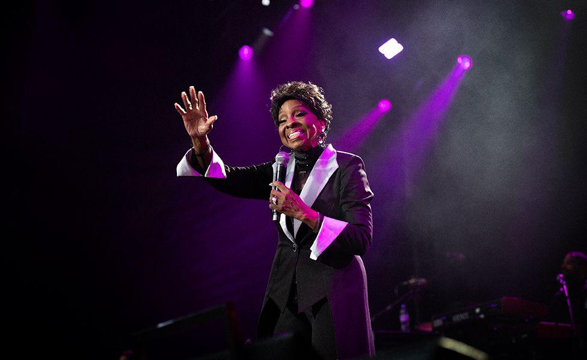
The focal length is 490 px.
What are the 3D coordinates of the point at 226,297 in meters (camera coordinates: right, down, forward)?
(-0.73, 1.28, 5.34)

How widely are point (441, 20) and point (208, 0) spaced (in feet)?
9.76

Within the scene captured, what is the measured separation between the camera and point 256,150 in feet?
18.7

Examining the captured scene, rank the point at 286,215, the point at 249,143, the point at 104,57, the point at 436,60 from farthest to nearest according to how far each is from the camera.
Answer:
1. the point at 436,60
2. the point at 249,143
3. the point at 104,57
4. the point at 286,215

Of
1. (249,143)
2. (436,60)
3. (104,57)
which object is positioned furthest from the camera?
(436,60)

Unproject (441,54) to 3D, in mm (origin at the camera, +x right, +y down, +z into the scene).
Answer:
(1998, -1686, 6648)

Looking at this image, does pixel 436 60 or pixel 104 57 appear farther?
pixel 436 60

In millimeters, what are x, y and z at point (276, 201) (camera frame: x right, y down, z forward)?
(-73, 89, 2088)

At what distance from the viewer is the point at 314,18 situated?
5945 millimetres

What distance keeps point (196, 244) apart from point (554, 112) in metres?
5.08

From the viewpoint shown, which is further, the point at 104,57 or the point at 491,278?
the point at 491,278

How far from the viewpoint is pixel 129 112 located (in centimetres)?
486

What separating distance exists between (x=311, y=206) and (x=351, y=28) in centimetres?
436

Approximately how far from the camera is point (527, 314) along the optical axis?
5.01 m

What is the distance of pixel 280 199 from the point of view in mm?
2076

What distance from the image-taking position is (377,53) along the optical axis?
652 centimetres

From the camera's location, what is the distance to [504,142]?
7.04 metres

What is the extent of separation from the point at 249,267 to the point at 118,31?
9.20 ft

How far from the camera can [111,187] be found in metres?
4.68

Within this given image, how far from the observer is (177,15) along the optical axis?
5.09 m

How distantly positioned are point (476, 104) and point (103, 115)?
5016mm

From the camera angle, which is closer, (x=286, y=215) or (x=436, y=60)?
(x=286, y=215)

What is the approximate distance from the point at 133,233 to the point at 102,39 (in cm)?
186
